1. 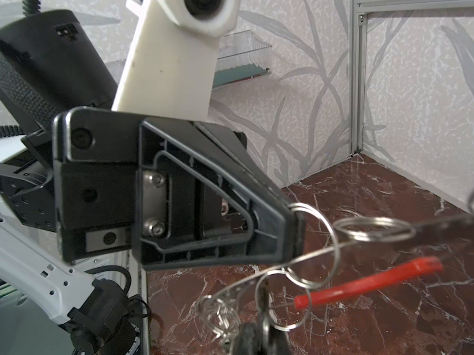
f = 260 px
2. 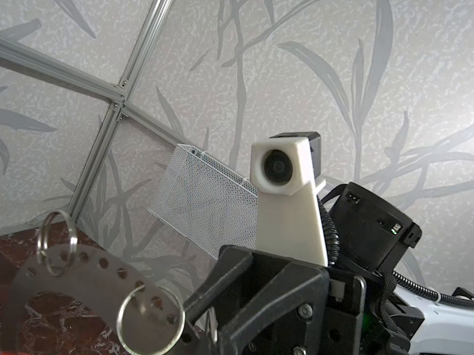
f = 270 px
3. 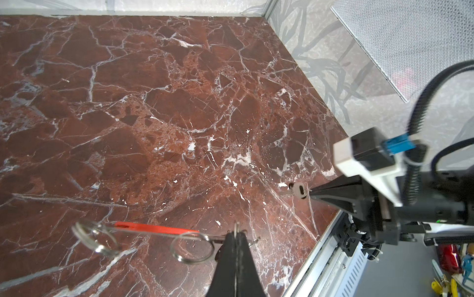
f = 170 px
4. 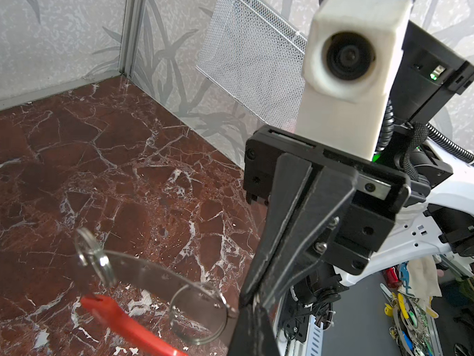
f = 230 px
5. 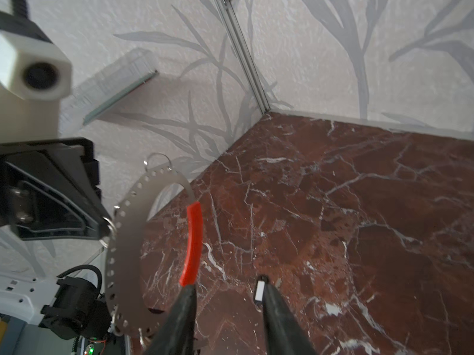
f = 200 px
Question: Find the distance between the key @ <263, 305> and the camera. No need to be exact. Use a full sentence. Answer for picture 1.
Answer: The camera sees the key @ <263, 305> at a depth of 4 inches.

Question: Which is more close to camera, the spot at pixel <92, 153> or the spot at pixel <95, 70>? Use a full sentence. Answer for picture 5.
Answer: Comparing how far the spot at pixel <92, 153> and the spot at pixel <95, 70> are from the camera, the nearer is the spot at pixel <92, 153>.

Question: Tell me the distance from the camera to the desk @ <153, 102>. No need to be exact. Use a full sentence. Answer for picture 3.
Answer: The desk @ <153, 102> has a depth from the camera of 14 inches.

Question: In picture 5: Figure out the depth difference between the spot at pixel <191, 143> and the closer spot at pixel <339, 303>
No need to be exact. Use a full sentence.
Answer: Along the optical axis, the spot at pixel <191, 143> lies beyond the spot at pixel <339, 303> by 18 inches.

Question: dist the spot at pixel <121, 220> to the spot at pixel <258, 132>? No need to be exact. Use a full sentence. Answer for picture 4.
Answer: The vector from the spot at pixel <121, 220> to the spot at pixel <258, 132> has a length of 17 inches.

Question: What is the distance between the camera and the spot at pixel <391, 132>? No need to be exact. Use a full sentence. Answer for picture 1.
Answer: The spot at pixel <391, 132> sits 28 inches from the camera.

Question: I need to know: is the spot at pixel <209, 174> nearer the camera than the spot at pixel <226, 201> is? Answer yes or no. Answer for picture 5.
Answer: no

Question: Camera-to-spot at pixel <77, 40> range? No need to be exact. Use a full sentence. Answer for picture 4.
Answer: Looking through the camera, the spot at pixel <77, 40> is about 25 inches away.

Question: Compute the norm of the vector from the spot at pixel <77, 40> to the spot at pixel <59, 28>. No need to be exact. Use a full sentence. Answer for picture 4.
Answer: The spot at pixel <59, 28> lies at a distance from the spot at pixel <77, 40> of about 2 inches.

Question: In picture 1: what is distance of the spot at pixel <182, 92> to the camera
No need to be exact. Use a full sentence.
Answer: The spot at pixel <182, 92> appears at a camera distance of 6 inches.

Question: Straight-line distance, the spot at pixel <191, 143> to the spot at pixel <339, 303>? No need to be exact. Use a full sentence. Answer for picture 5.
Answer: Between the spot at pixel <191, 143> and the spot at pixel <339, 303>, the distance is 25 inches.

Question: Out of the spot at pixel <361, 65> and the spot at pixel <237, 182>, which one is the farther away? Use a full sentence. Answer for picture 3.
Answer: Between the spot at pixel <361, 65> and the spot at pixel <237, 182>, the greater distance from the camera belongs to the spot at pixel <361, 65>.

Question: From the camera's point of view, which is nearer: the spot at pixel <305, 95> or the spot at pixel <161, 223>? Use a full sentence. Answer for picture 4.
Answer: The spot at pixel <305, 95> and the spot at pixel <161, 223> differ in depth, and the closer of them is the spot at pixel <305, 95>.

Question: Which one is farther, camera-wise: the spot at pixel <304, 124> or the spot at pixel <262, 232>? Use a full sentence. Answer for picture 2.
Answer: Out of the spot at pixel <304, 124> and the spot at pixel <262, 232>, the one further from the camera is the spot at pixel <304, 124>.

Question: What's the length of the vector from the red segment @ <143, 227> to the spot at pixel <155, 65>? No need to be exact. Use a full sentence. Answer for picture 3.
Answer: The distance from the red segment @ <143, 227> to the spot at pixel <155, 65> is 13 inches.

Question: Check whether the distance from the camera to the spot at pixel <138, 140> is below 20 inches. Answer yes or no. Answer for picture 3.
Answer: yes

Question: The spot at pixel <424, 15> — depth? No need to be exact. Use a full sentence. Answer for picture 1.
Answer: The distance between the lens and the spot at pixel <424, 15> is 21 inches.

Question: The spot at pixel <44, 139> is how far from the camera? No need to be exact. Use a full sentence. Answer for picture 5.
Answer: The depth of the spot at pixel <44, 139> is 6 inches.

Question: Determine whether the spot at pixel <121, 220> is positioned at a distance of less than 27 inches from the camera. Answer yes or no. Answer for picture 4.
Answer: yes

